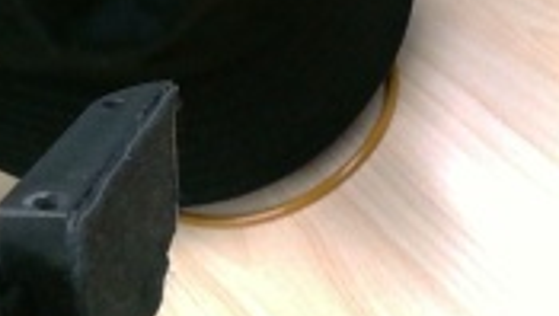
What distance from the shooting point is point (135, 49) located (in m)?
0.202

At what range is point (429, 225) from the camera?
11.80 inches

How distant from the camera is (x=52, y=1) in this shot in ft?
0.607

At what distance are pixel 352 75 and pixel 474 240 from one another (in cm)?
8.7

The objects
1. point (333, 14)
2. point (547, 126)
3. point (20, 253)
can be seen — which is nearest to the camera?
point (20, 253)

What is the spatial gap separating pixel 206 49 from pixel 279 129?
0.079m

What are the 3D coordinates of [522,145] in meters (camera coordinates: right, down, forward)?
(0.109, -0.006, 0.307)

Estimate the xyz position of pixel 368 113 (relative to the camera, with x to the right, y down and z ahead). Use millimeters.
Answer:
(44, -22, 339)

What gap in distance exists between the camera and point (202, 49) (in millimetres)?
224

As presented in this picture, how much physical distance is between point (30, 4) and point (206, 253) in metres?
0.167

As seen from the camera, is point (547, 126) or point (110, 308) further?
point (547, 126)

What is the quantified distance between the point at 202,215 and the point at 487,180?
131mm

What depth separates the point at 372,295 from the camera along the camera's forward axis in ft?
0.954

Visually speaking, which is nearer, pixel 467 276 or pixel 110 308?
pixel 110 308

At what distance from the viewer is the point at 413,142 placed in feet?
1.062

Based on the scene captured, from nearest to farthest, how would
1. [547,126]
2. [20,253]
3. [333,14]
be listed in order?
[20,253] → [333,14] → [547,126]

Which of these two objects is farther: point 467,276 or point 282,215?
point 282,215

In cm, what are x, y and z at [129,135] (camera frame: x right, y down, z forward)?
(-1.7, -0.3, 8.3)

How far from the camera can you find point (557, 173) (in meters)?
0.295

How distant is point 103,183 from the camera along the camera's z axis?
0.241 ft

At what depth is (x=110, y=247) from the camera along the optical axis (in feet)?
0.249

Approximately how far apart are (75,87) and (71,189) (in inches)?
7.92

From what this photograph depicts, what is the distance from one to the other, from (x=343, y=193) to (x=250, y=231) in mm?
46
